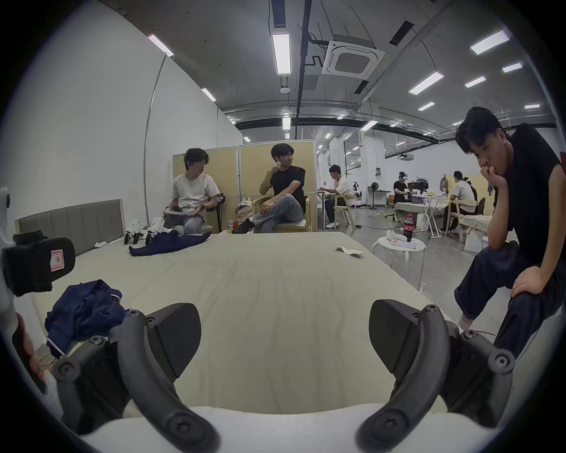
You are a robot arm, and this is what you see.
Distance from camera: which is greater, pixel <288, 143> or pixel <186, 251>? Return JSON.

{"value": "pixel <288, 143>"}

Work out how far pixel <396, 129> is from the camera's viewpoint. Report lengths in m. No need to be exact. Return JSON.

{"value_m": 5.8}

Next, the distance between pixel <391, 238> and pixel <288, 143>. Report lengths in m. No need to be exact. Return JSON.

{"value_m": 1.6}

Let me check the distance from pixel <396, 129> to pixel <214, 273>. Report lengths in m. No need to be exact. Return JSON.

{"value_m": 9.0}

